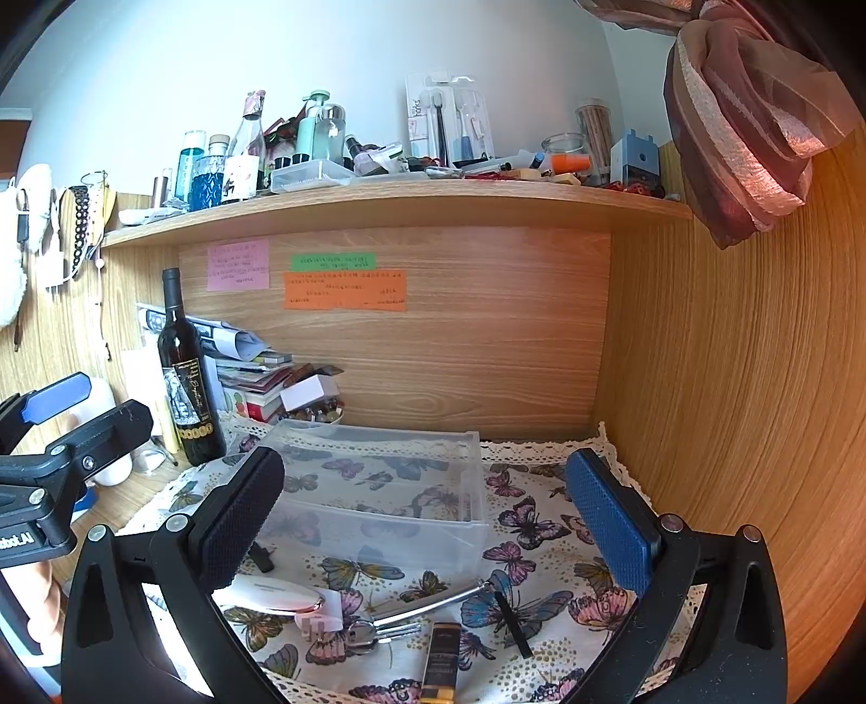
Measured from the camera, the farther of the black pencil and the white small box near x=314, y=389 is the white small box.
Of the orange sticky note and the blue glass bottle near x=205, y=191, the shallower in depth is the blue glass bottle.
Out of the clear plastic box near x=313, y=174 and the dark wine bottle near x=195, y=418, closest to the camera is the clear plastic box.
